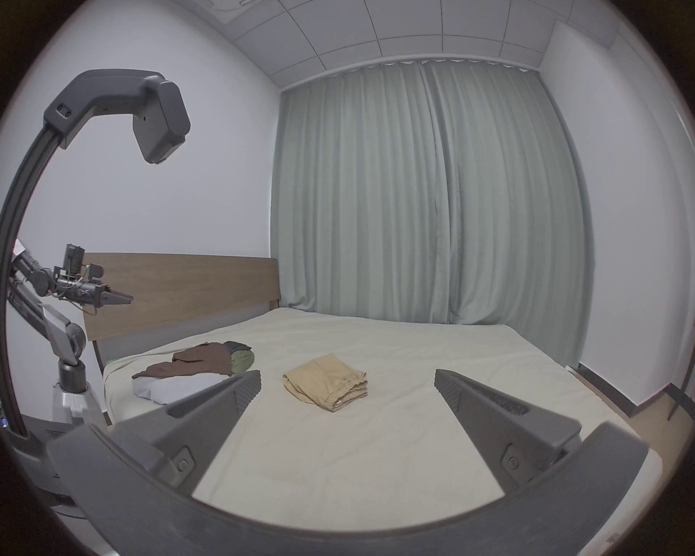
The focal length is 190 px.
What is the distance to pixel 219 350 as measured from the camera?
702 millimetres

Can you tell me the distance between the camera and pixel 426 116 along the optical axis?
1.18 metres

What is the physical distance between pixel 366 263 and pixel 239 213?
1.12 m

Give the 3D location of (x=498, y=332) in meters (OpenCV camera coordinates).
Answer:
(1.015, 0.356, 1.026)

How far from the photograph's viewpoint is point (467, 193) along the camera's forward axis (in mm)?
1147

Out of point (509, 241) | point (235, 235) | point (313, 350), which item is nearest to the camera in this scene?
point (313, 350)

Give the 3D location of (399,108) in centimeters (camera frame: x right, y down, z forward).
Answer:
(45.9, -149.3, 125.6)

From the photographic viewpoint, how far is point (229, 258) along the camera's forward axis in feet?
4.06

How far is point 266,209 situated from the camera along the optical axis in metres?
1.67

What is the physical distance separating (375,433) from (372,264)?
46.43 inches

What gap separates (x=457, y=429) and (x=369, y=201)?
1458 mm

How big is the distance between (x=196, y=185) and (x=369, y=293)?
1.50m

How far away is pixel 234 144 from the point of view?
1208 millimetres

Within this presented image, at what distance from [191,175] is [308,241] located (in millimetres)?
1059

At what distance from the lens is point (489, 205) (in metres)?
1.10

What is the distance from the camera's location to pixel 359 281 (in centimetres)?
154.3

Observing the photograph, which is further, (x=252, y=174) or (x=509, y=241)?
(x=252, y=174)

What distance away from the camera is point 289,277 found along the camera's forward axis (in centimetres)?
168.1

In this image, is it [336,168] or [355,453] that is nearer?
[355,453]

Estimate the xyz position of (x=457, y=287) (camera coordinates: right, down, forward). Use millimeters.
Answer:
(822, 65, 1273)

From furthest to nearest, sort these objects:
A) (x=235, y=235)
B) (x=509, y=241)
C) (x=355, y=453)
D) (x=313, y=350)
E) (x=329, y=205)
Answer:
(x=329, y=205) → (x=235, y=235) → (x=509, y=241) → (x=313, y=350) → (x=355, y=453)

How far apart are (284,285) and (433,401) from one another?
1500 mm

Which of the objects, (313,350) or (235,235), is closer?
(313,350)
